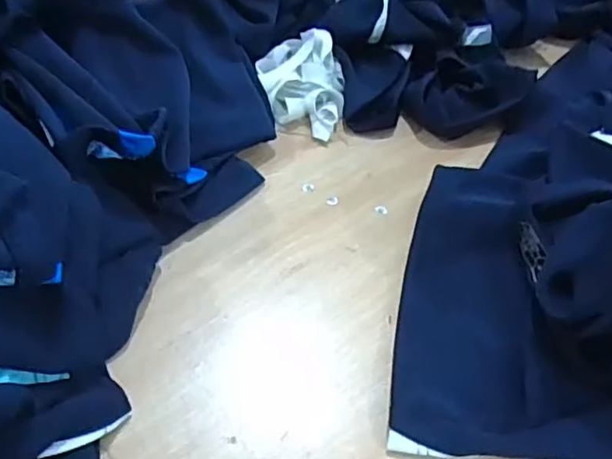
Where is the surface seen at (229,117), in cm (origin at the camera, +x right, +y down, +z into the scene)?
(-7.0, -10.2, 55.2)

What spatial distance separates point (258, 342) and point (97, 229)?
0.143 m

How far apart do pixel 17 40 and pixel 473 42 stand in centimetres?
45.5

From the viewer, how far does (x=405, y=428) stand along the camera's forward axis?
411mm

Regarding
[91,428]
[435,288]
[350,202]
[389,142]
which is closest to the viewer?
[91,428]

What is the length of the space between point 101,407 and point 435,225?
297 mm

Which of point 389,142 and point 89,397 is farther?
point 389,142

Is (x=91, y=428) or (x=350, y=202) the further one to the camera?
(x=350, y=202)

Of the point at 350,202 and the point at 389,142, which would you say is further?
the point at 389,142

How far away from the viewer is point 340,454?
1.329ft

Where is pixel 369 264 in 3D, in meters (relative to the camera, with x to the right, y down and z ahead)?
(0.053, 0.029, 0.508)

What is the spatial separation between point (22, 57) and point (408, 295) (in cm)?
34.9

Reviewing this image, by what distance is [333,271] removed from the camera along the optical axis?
504mm

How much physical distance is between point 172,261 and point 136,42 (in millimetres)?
197

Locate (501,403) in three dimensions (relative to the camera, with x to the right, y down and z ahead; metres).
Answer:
(0.136, 0.120, 0.424)

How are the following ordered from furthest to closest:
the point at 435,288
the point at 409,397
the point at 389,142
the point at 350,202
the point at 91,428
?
the point at 389,142
the point at 350,202
the point at 435,288
the point at 409,397
the point at 91,428

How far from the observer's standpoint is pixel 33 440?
35.7 cm

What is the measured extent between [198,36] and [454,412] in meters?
0.395

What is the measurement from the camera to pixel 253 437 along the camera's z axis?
16.05 inches

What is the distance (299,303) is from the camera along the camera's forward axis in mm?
482

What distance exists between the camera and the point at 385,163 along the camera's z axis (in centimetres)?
58.7

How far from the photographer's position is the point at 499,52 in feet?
2.202

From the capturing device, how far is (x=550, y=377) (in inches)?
17.24
